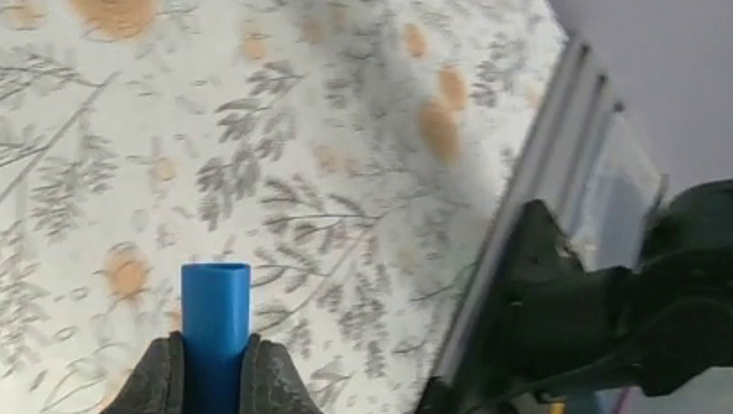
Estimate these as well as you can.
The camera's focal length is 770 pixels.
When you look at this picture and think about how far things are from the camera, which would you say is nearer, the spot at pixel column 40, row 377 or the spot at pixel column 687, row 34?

spot at pixel column 40, row 377

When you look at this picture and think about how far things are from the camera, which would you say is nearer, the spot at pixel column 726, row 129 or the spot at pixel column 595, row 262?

spot at pixel column 595, row 262

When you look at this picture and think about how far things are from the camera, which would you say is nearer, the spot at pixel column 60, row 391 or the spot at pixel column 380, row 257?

spot at pixel column 60, row 391

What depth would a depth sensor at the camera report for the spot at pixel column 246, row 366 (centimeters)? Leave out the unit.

12.3

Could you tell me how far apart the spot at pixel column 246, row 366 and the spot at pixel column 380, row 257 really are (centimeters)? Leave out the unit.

26.4

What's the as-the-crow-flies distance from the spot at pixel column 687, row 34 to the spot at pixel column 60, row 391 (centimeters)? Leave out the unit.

57.3

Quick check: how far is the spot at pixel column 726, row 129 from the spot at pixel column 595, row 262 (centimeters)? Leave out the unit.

20.5

